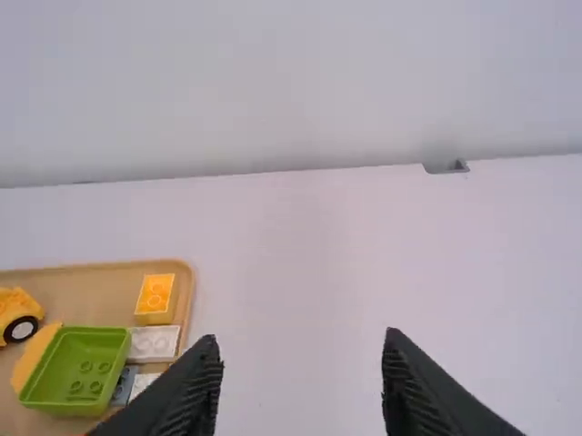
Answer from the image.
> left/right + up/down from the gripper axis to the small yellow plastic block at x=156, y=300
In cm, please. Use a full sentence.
The sideways and vertical offset from the gripper's axis to the small yellow plastic block at x=156, y=300 is 14.2 cm left and 15.3 cm down.
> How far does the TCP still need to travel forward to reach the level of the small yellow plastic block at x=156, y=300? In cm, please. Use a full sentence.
The small yellow plastic block at x=156, y=300 lies ahead of the gripper tips, along the gripper axis, by 21.2 cm.
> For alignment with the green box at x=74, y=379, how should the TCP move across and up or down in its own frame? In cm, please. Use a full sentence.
To line the gripper up with the green box at x=74, y=379 in its own frame, it should move 18.9 cm left and 17.6 cm down.
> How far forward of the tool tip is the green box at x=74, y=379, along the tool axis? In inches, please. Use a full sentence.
The approach depth from the fingertips to the green box at x=74, y=379 is about 5.4 in.
